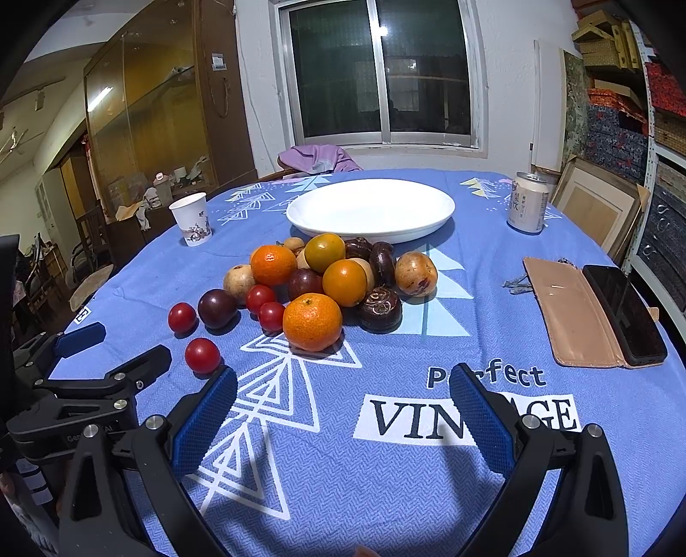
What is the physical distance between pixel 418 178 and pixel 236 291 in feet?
1.712

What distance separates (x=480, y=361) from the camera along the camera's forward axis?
17.7cm

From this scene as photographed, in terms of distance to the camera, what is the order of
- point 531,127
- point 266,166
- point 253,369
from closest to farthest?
point 253,369, point 531,127, point 266,166

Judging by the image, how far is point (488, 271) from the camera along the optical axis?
0.881 ft

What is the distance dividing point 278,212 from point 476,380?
1.587 feet

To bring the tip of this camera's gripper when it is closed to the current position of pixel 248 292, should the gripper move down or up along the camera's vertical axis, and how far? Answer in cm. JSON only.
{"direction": "up", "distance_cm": 3.6}

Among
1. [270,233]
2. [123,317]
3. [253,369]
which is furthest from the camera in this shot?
[270,233]

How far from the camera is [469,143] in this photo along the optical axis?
1.258 m

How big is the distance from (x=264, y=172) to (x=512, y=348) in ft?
5.456

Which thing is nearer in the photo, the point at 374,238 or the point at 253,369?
the point at 253,369

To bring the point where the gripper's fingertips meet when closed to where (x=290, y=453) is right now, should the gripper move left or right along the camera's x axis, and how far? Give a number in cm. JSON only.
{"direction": "left", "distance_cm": 3.4}

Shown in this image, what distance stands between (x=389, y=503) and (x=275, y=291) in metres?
0.218

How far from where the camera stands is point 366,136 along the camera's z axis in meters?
1.385

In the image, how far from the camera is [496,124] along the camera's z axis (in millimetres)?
1054

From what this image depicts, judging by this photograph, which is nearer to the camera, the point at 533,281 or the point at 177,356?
the point at 177,356

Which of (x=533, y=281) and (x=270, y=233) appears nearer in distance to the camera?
(x=533, y=281)

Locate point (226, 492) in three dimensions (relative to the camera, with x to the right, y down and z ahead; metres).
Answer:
(-0.071, 0.120, 0.112)

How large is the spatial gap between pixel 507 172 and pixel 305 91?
4.290 feet

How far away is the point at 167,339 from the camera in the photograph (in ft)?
0.760

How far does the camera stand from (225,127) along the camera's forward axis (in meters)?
1.095

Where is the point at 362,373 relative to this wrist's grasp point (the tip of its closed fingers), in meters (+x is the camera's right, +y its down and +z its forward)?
(0.012, 0.023, 0.058)

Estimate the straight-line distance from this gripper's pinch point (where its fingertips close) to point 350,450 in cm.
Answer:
5.7

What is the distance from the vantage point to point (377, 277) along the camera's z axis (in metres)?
0.247

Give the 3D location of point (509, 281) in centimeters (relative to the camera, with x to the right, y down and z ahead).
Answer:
(18.1, -1.2, 24.9)

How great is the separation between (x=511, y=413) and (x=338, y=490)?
10.3 cm

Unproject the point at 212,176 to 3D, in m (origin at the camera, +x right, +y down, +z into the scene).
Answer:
(-0.680, -0.594, 1.144)

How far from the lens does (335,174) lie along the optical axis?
658mm
